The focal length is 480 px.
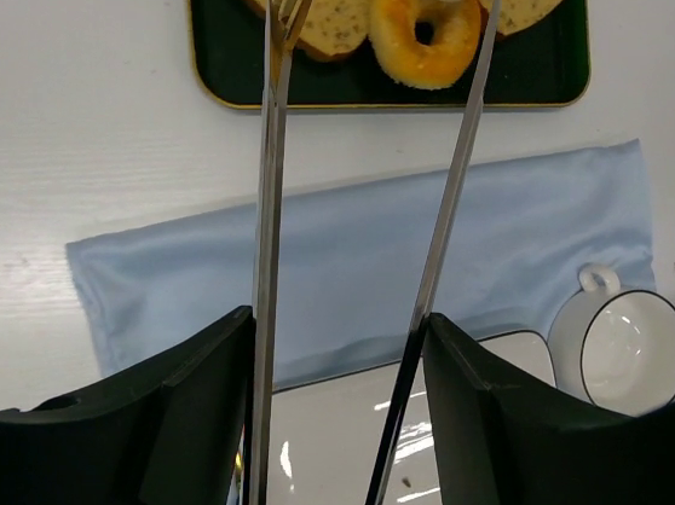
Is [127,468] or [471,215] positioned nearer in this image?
[127,468]

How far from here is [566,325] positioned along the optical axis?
0.376 metres

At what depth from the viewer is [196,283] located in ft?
1.096

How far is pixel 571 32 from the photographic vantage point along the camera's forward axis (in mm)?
393

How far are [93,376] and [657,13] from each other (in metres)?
0.560

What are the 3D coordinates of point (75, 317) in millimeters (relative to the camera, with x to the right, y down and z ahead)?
(-177, 44, 325)

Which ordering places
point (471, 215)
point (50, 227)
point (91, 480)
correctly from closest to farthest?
1. point (91, 480)
2. point (50, 227)
3. point (471, 215)

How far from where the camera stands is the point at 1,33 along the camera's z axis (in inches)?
12.46

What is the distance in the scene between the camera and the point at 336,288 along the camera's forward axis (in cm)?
35.8

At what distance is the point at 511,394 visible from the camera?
0.261 ft

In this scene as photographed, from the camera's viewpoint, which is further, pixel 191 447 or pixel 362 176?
pixel 362 176

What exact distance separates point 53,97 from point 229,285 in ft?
0.555

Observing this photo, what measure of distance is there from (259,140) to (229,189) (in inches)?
1.63

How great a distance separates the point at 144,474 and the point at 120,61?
32.7 centimetres

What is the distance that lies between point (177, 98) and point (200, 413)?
0.953 feet

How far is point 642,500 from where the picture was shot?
37 mm

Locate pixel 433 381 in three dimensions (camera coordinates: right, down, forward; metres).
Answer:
(0.025, 0.034, 0.124)

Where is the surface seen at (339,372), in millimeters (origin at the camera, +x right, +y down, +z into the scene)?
(2, 91, 358)

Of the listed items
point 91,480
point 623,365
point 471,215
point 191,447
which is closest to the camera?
point 91,480

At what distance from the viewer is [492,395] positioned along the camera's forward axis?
0.079 meters

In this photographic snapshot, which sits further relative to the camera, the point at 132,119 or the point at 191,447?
the point at 132,119

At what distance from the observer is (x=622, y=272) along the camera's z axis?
0.406 meters
